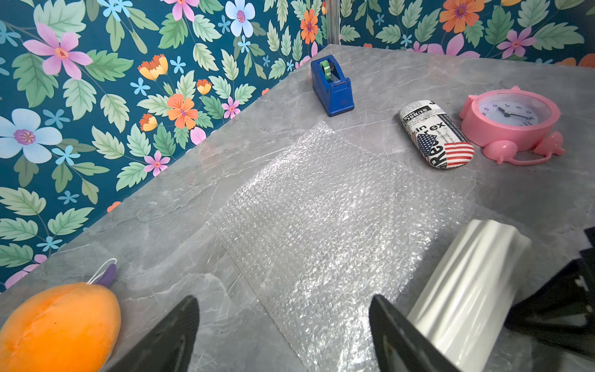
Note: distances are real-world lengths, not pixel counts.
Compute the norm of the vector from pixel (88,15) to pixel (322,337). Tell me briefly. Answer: My estimate is 59.3 centimeters.
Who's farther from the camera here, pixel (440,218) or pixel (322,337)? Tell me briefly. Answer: Pixel (440,218), I'd say.
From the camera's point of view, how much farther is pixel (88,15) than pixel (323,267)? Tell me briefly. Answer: Approximately 6.6 centimeters.
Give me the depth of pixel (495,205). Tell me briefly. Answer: That's 28.9 centimeters.
